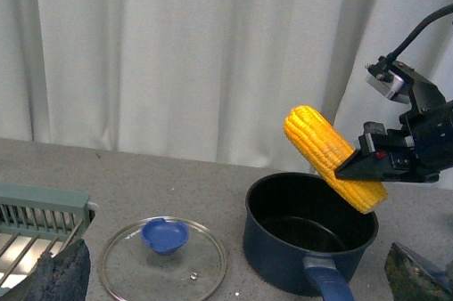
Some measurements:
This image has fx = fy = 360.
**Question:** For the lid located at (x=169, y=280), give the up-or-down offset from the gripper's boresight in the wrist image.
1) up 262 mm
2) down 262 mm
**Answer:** 2) down 262 mm

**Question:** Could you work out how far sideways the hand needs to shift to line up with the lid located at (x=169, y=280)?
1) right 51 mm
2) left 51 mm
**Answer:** 2) left 51 mm

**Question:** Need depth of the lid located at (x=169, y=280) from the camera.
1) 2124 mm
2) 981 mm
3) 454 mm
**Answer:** 3) 454 mm

